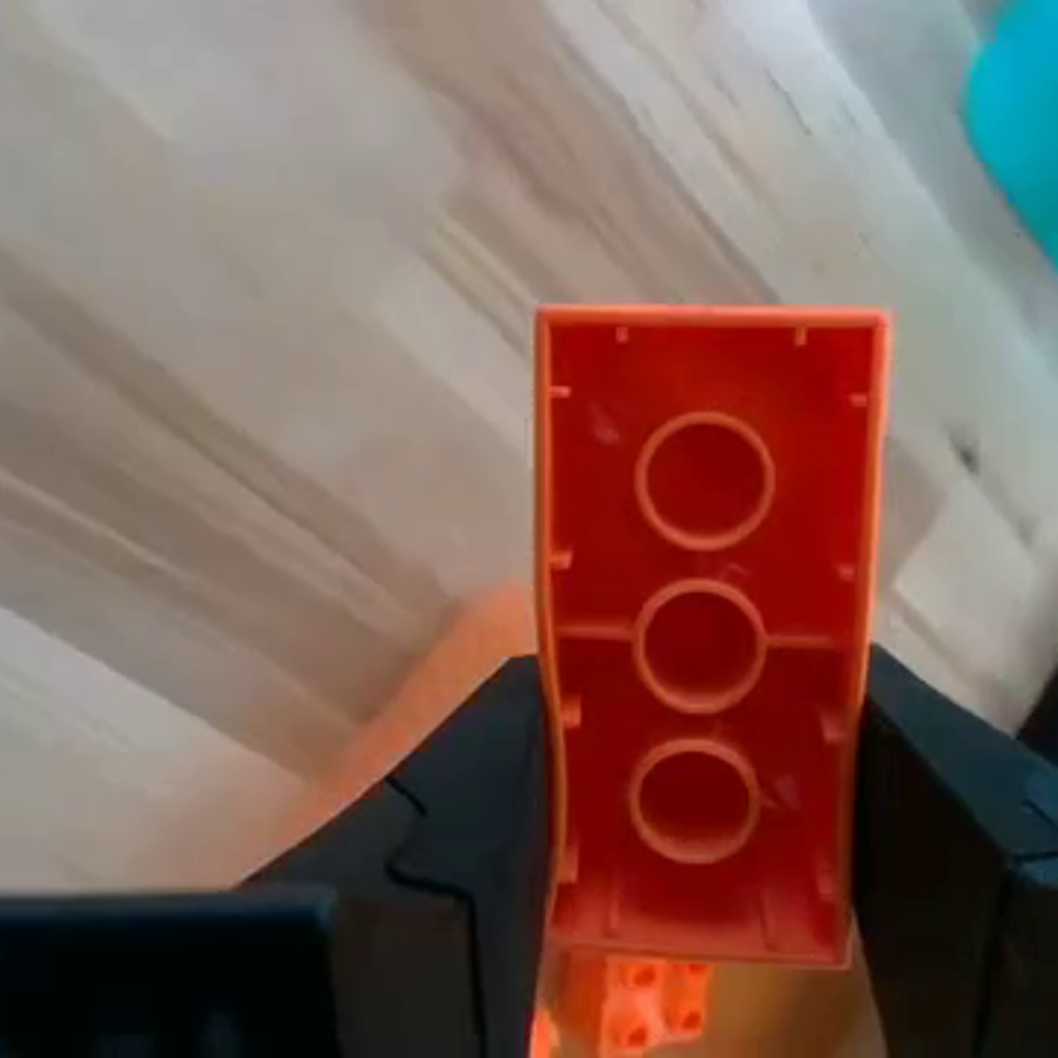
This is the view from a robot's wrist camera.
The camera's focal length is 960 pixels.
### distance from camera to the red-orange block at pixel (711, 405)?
3.3 inches

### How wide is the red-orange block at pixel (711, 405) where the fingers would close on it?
1.2 inches

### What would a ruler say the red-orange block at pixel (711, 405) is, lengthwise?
2.4 inches

